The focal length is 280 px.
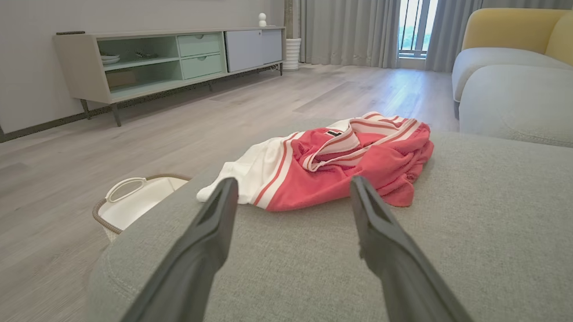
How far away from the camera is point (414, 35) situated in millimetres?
3471

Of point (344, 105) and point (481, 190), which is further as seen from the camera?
point (344, 105)

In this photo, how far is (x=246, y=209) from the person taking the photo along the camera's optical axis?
0.986ft

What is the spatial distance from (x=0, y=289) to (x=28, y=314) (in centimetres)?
14.6

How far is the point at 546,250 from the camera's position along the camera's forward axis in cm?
22.2

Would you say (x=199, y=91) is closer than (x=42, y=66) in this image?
No

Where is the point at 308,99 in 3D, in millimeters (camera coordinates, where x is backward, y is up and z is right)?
(-2191, 473, 169)

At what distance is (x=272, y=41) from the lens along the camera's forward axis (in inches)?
112.04

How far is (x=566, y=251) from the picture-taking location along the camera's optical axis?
0.22m

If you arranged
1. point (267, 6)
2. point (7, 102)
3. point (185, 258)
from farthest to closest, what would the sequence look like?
point (267, 6)
point (7, 102)
point (185, 258)

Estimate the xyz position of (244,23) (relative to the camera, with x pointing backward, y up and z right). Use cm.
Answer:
(-294.1, 143.0, -43.4)

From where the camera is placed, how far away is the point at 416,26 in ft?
11.24

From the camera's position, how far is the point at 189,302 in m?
0.07

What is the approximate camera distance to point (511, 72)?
1.12 m

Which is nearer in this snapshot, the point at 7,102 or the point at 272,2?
the point at 7,102

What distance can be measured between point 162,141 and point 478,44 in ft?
8.70

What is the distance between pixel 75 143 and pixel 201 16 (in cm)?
154.5

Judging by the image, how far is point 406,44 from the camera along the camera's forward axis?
11.629ft

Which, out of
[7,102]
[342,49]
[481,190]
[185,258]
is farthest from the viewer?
[342,49]

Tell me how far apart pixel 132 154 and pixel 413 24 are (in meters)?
3.51

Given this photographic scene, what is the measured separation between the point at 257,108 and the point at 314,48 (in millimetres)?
2357

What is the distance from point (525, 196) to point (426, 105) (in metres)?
1.93

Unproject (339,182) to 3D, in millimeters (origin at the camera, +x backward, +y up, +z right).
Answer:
(-274, -21, 52)
